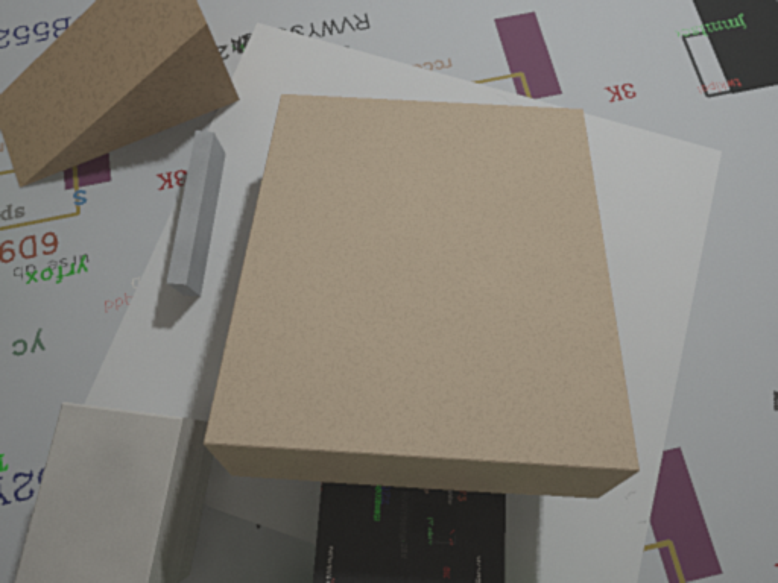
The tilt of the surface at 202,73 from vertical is 0 degrees.
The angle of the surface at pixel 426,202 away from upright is 74 degrees.
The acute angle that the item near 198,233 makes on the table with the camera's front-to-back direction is 6 degrees.
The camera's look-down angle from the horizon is 75 degrees.
